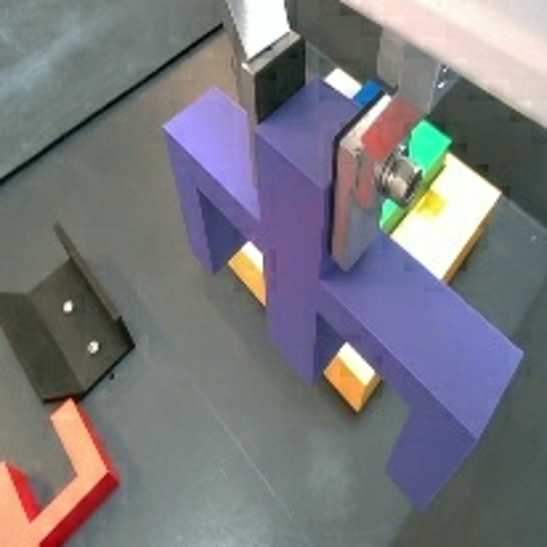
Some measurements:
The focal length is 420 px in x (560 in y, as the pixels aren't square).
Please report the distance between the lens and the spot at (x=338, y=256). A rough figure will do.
14cm
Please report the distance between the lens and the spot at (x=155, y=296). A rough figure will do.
46cm
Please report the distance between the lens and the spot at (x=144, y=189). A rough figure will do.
52cm
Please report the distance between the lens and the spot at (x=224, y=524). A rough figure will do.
35cm
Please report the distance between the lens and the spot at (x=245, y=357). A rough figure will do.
42cm
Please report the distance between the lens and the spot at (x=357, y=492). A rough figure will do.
36cm
